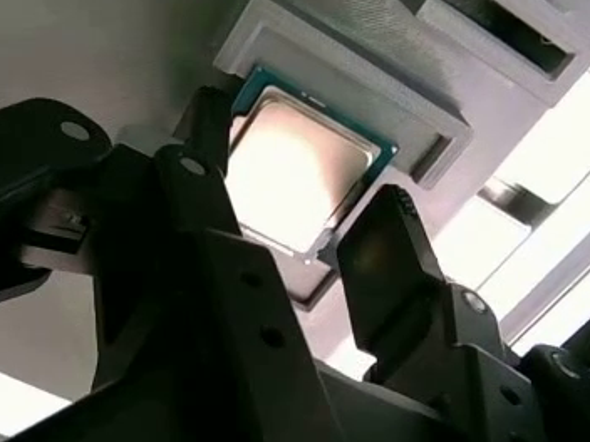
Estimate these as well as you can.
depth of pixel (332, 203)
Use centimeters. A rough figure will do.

15

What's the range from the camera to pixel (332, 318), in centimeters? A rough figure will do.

19

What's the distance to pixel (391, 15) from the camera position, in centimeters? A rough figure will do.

15

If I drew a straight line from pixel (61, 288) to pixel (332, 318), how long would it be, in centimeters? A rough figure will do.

8

